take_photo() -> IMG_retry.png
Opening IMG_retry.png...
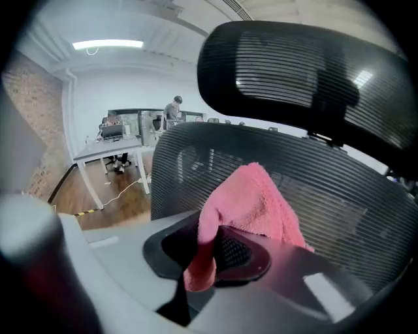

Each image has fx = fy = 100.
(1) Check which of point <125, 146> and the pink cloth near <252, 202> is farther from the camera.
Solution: Point <125, 146>
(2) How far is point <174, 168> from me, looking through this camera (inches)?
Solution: Roughly 5.6in
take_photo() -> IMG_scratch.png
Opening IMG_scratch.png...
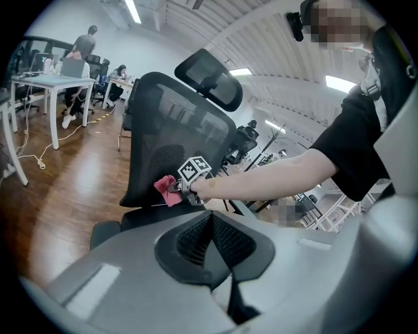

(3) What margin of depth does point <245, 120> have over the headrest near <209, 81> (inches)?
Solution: Roughly 151.3in
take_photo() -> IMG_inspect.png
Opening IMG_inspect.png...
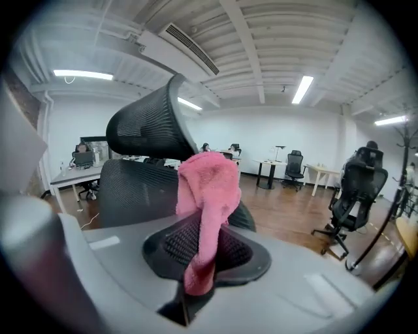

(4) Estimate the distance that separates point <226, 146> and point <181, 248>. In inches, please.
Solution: Roughly 149.6in
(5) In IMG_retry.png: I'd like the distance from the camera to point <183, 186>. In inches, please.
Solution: Roughly 5.3in
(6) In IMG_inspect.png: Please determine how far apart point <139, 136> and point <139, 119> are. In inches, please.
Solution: Roughly 1.6in
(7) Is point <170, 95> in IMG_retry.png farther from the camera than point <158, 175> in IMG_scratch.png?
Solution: Yes
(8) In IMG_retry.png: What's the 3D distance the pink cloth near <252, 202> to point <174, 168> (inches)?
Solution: Roughly 4.4in
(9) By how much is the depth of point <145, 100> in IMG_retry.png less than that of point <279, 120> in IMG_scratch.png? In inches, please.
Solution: 49.0in
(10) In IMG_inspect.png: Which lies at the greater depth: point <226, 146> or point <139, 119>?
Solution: Point <226, 146>
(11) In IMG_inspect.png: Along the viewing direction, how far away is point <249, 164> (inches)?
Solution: Roughly 133.2in
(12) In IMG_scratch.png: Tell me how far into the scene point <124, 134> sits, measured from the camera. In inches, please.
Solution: Roughly 53.0in
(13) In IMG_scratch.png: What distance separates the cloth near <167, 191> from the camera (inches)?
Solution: Roughly 15.0in
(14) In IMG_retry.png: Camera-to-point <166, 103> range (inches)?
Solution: Roughly 110.2in
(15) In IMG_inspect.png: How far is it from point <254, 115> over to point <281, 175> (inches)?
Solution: Roughly 89.7in
